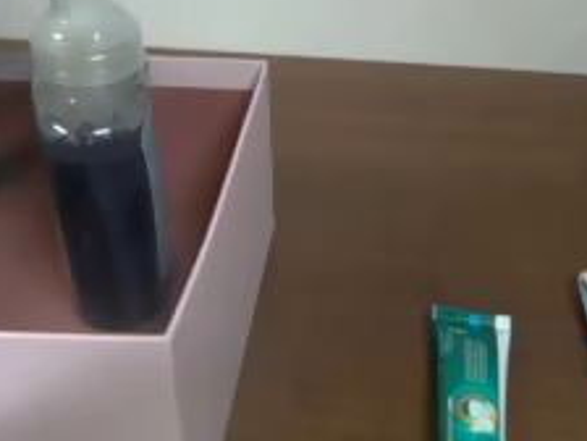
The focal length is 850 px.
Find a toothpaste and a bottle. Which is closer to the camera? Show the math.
Toothpaste: pixel (473, 337), depth ~ 35.1 cm
Bottle: pixel (87, 38), depth ~ 31.1 cm
Comparison: 31.1 < 35.1
Answer: bottle
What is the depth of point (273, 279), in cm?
40.3
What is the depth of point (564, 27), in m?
0.61
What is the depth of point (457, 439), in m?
0.29
